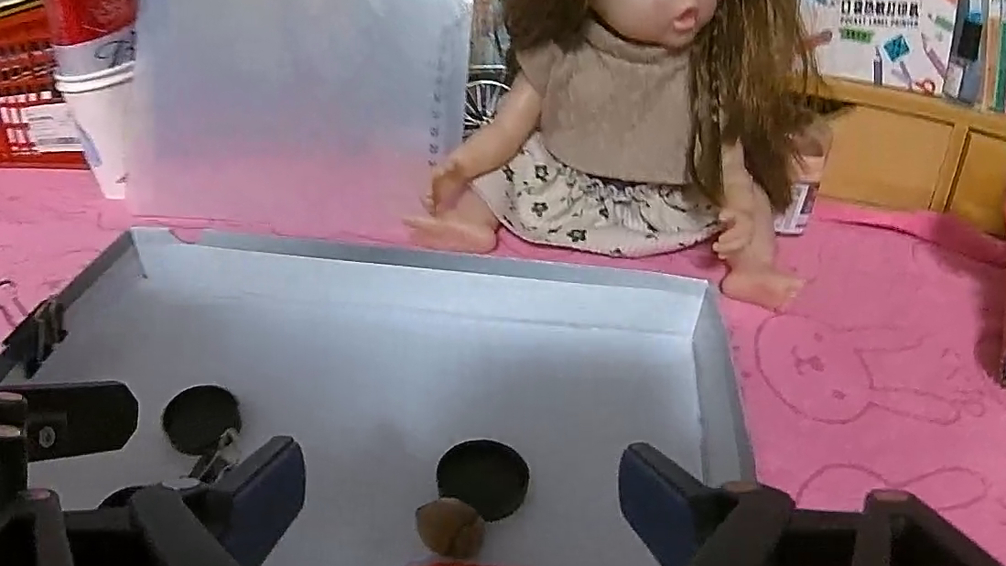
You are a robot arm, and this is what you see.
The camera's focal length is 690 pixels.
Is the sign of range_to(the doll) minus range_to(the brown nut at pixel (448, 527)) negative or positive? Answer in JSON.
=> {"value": "positive"}
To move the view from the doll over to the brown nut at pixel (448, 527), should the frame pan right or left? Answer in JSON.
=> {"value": "left"}
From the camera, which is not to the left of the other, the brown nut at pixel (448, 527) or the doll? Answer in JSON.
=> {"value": "the doll"}
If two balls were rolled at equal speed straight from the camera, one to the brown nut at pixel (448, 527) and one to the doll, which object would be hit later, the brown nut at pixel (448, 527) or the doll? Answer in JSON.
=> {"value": "the doll"}
